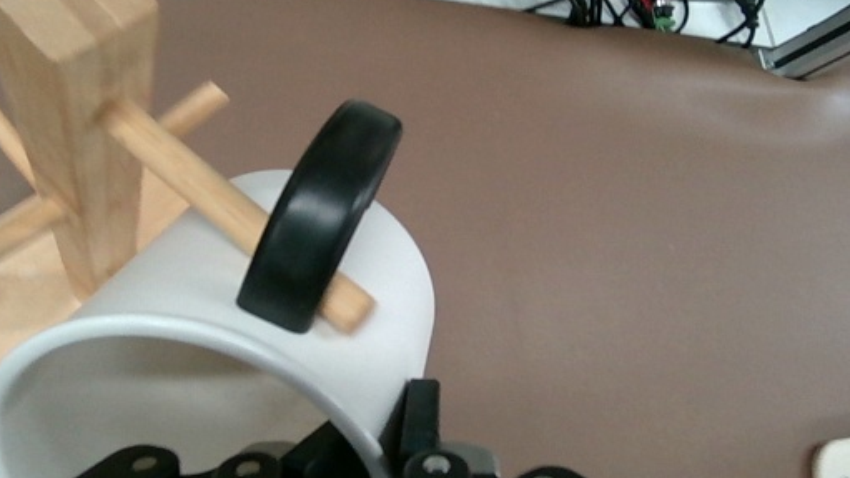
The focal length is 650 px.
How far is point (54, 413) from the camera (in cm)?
15.3
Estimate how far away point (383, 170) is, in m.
0.13
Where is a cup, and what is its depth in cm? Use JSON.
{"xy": [158, 363], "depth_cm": 18.7}
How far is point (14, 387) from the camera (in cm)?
13.3
